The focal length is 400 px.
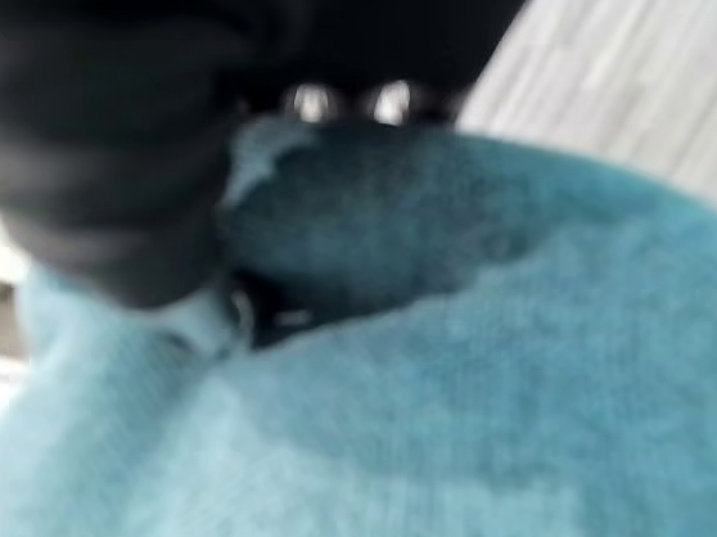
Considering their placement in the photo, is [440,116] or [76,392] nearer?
[76,392]

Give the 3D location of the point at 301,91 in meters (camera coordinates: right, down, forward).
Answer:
(-0.012, -0.037, 0.087)

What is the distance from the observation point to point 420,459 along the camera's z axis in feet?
0.20

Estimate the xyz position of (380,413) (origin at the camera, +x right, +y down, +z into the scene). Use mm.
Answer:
(4, 24, 66)

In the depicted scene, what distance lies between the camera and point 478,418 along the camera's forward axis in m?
0.06

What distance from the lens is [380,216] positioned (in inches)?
3.15

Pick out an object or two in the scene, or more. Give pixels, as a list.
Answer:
- cloth (441, 409)

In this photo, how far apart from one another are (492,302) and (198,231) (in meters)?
0.05

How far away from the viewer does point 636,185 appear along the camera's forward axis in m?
0.07

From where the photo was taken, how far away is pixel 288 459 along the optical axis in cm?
6.6

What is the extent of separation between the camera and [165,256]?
63 mm

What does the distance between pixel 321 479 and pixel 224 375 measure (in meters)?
0.03

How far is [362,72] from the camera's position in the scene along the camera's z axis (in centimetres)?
8.1

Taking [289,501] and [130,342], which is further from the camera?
[130,342]

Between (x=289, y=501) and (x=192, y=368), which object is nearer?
(x=289, y=501)

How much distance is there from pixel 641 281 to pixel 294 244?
0.194ft

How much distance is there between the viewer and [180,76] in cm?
4.6

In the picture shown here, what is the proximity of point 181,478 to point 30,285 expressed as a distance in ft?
0.21
